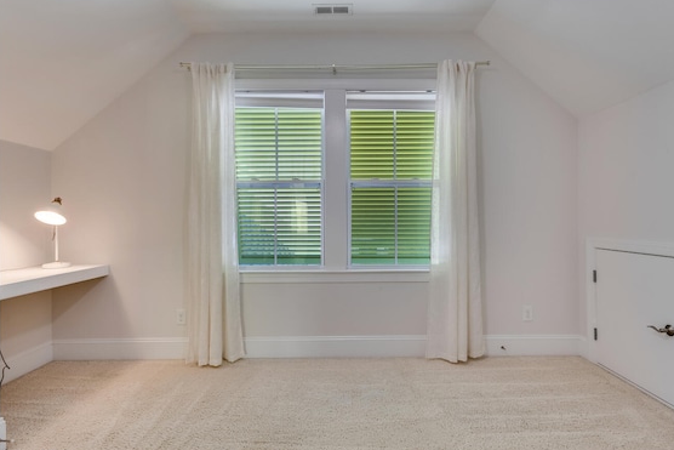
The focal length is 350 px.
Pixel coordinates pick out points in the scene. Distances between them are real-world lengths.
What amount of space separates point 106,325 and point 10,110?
1.70 metres

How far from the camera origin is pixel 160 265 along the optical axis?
114 inches

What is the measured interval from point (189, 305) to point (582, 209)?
3258 millimetres

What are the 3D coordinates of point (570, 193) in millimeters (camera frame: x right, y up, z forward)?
(1944, 263, 2819)

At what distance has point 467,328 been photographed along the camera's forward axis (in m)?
2.73

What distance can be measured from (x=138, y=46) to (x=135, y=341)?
2.31 metres

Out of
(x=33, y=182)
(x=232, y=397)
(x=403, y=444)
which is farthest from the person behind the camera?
(x=33, y=182)

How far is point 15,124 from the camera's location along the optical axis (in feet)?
8.07

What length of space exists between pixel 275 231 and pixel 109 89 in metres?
1.69

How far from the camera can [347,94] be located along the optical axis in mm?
2908

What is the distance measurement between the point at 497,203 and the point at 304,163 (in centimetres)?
166

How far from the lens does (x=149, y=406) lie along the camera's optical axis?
2.17 meters

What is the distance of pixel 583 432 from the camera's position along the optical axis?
72.2 inches

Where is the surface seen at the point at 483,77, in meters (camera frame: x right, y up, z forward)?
(1.21, 1.23, 2.82)

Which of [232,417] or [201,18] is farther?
[201,18]

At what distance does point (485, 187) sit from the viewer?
2837mm

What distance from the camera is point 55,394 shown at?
7.65ft

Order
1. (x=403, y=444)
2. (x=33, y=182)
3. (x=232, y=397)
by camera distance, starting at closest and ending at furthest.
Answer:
(x=403, y=444)
(x=232, y=397)
(x=33, y=182)

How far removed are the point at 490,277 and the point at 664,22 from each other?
6.25ft

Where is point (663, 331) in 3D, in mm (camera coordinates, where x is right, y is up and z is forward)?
(1998, -651, 2063)

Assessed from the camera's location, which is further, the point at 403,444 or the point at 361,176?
the point at 361,176

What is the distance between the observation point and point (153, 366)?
2751 mm

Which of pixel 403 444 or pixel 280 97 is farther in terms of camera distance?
pixel 280 97
